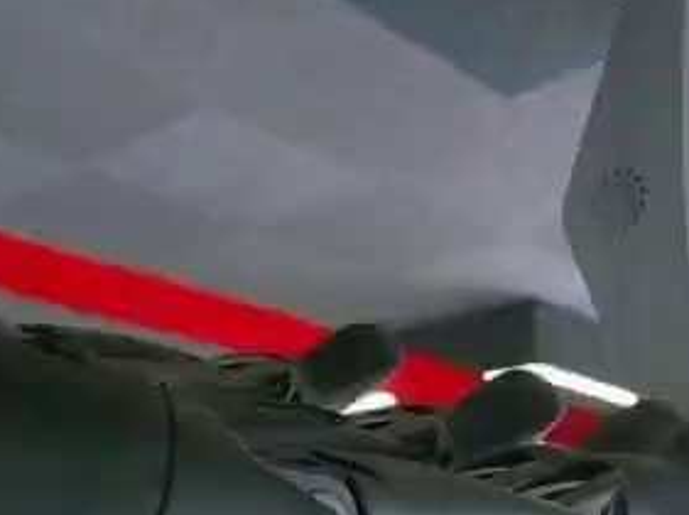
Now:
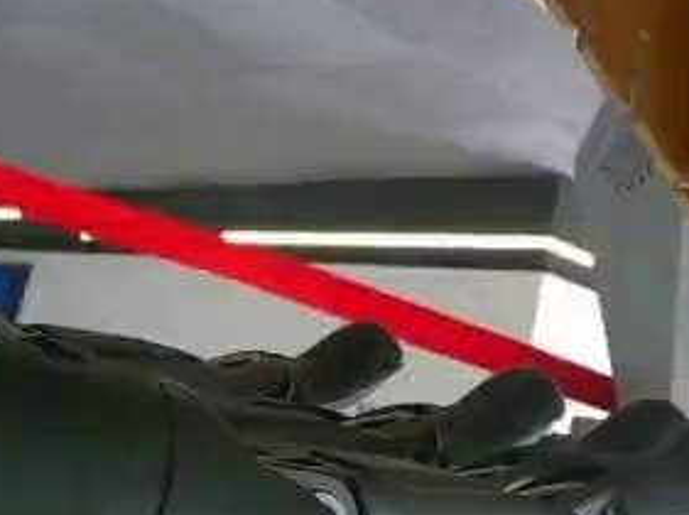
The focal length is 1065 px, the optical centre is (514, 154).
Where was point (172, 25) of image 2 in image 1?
[118, 192]
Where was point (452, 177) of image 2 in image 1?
[427, 320]
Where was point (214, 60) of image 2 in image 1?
[165, 225]
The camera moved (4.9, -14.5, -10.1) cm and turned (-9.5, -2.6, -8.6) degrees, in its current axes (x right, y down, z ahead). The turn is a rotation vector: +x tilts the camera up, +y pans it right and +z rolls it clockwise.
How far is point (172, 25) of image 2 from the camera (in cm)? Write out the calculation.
Match in image 1: (118, 192)
Lens distortion: small
Corrected for the turn = (118, 192) rotated by (9.5, 2.6, 8.6) degrees = (180, -40)
Parallax in y = -40 - 25 = -65 px
Pixels from centre = -40 - 154 = -194 px
Depth = (focal length · move down - pixels from centre · move ahead) / parallax = (1065 · (-14.5) - (-194) · (-10.1)) / (-65) = (-15442.5 - 1959.4) / (-65) = -17401.9 / (-65) = 267.7 cm
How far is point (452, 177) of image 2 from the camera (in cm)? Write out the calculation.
Match in image 1: (427, 320)
Lens distortion: small
Corrected for the turn = (427, 320) rotated by (9.5, 2.6, 8.6) degrees = (466, 131)
Parallax in y = 131 - 177 = -46 px
Pixels from centre = 131 - 154 = -23 px
Depth = (focal length · move down - pixels from centre · move ahead) / parallax = (1065 · (-14.5) - (-23) · (-10.1)) / (-46) = (-15442.5 - 232.3) / (-46) = -15674.8 / (-46) = 340.8 cm
